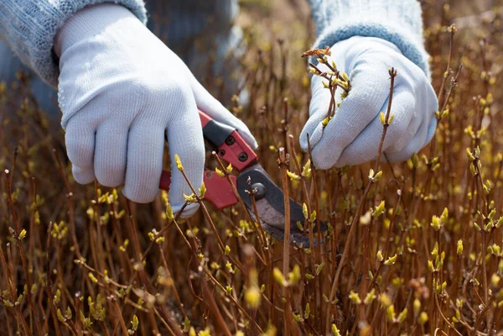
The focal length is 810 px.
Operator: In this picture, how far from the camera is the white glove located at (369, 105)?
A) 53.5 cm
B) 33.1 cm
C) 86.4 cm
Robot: A) 53.5 cm
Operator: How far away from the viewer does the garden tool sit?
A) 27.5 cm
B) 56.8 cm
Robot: B) 56.8 cm
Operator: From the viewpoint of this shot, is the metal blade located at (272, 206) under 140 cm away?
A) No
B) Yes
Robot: B) Yes
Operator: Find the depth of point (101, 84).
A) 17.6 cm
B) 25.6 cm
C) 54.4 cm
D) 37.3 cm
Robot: C) 54.4 cm
